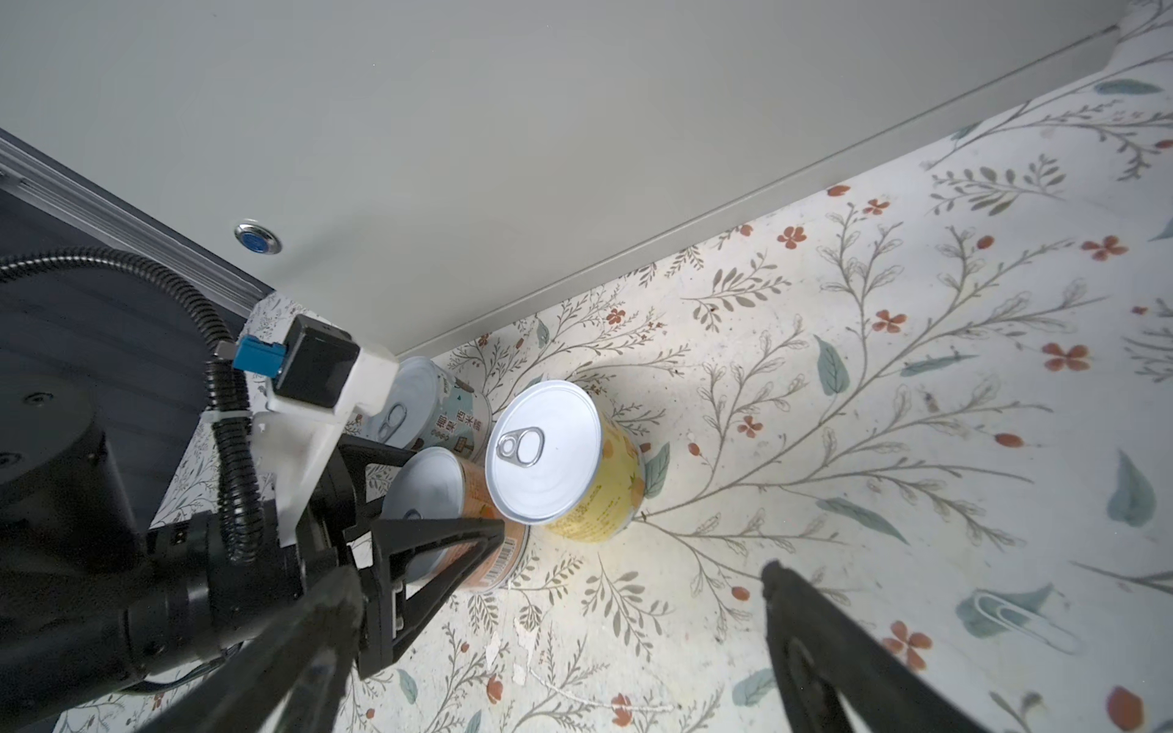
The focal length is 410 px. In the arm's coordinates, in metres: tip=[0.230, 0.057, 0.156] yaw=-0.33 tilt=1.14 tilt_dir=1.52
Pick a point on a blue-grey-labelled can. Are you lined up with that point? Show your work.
Blue-grey-labelled can: pixel (413, 407)
Going straight down, the gripper lands at: (714, 623)
Gap right in the image ~ -0.178 m
Gap up in the image ~ 0.131 m
Image right, in the arm's axes = (cos(yaw), sin(yaw)) = (cos(-0.33), sin(-0.33)) = (0.946, -0.324)
Image up, in the arm's axes = (-sin(yaw), cos(yaw)) = (0.324, 0.946)
Move = gap right * image right + gap up * image up = -0.178 * (0.946, -0.324) + 0.131 * (0.324, 0.946) = (-0.126, 0.182) m
Target = tip + move = (0.230, 0.057) + (-0.126, 0.182) = (0.104, 0.239) m
Distance to move = sqrt((-0.126)**2 + 0.182**2) = 0.221 m
Lined up (within 0.02 m)? 0.221 >= 0.02, so no
